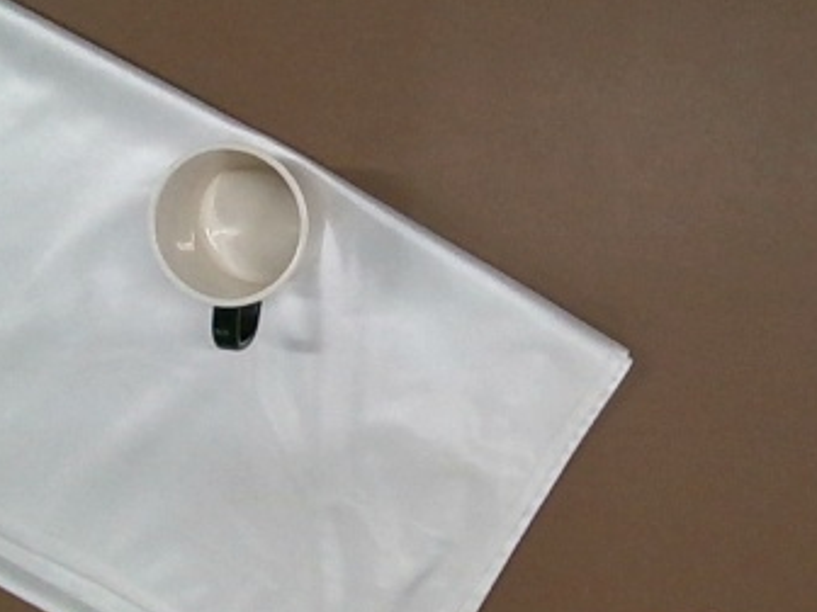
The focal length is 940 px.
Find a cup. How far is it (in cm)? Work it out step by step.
Pixel: (227, 217)
Opposite edges: (155, 197), (288, 278)
Apparent span = √((288 - 155)² + (278 - 197)²) = 156 px
Physical span ≈ 9.9 cm
Distance = focal length × physical span / apparent span = 940 × 9.9 / 156 = 59.7 cm
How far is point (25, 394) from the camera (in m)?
0.640
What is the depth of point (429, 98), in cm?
61.9
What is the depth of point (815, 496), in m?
0.629
